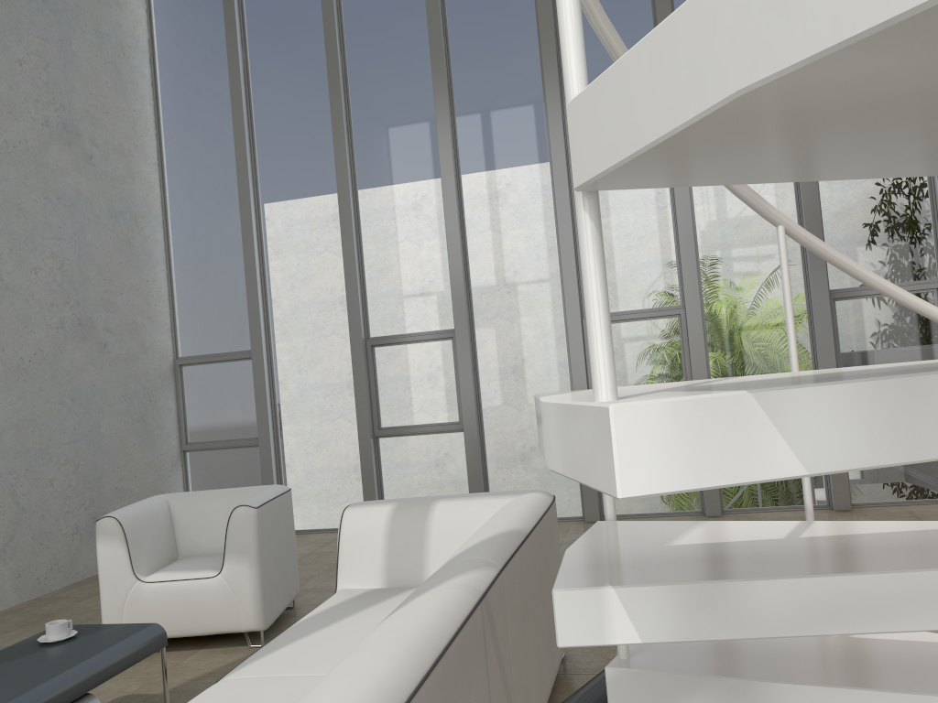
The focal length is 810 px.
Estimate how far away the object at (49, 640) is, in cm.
301.4
